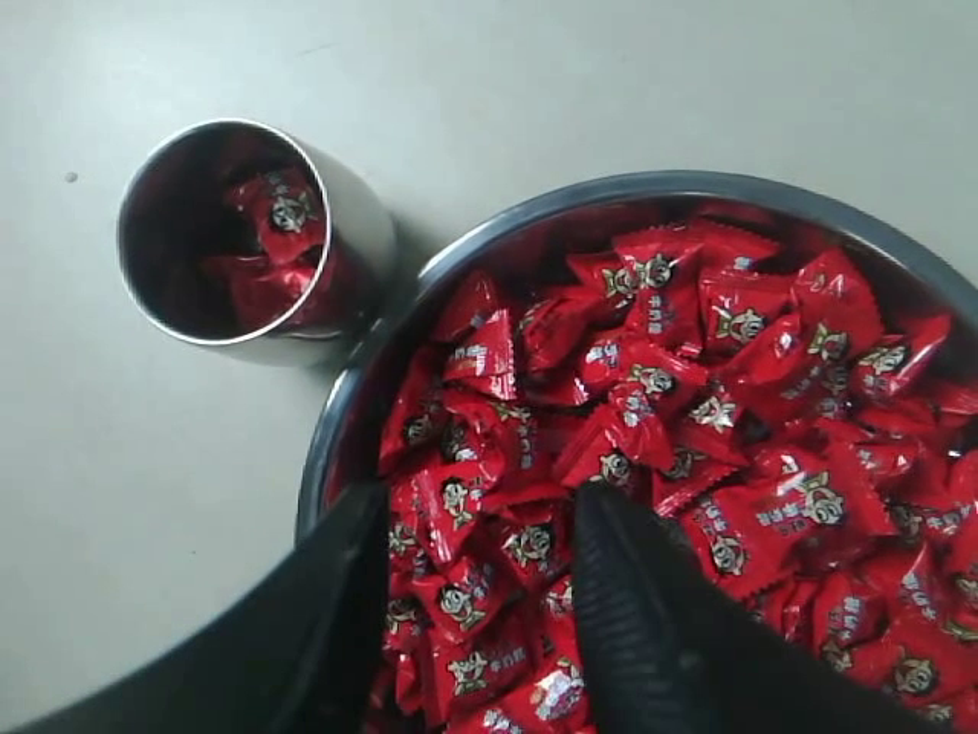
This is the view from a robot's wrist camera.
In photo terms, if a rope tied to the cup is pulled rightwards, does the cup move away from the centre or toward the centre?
Toward the centre

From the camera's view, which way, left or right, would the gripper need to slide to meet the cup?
Left

